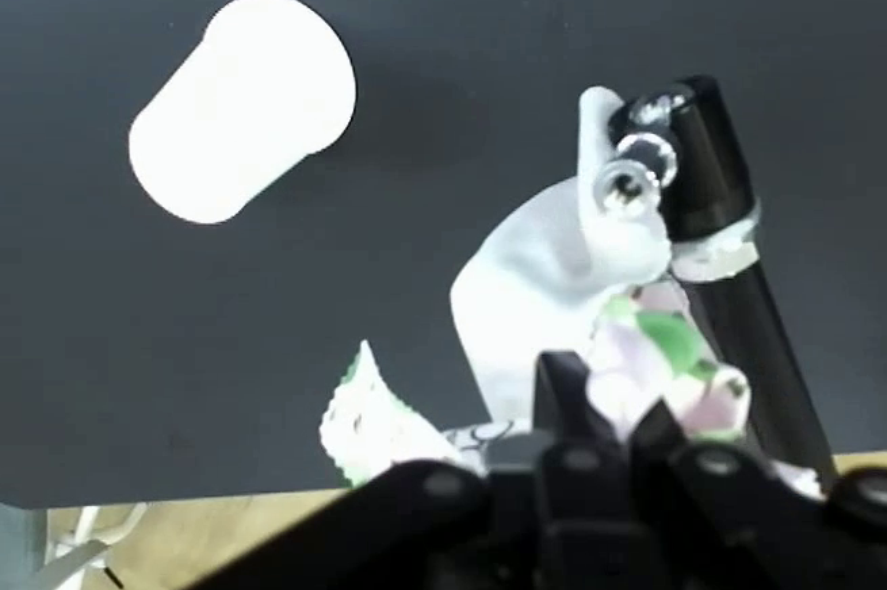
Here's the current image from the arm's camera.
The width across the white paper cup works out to 7.3 centimeters.
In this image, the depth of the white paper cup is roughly 47.2 centimeters.
